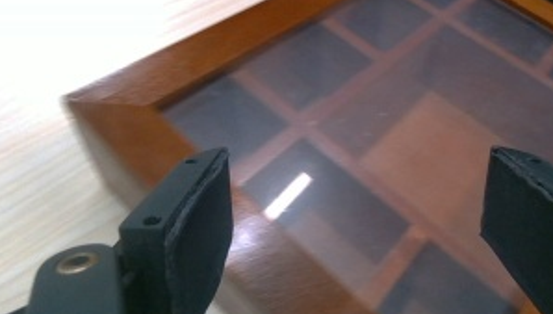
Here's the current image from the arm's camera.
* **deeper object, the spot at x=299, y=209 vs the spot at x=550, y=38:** spot at x=550, y=38
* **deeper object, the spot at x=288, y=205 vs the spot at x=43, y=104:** spot at x=43, y=104
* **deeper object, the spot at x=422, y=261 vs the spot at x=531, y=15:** spot at x=531, y=15
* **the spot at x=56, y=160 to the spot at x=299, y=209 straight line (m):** 0.13
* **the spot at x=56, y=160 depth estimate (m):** 0.22
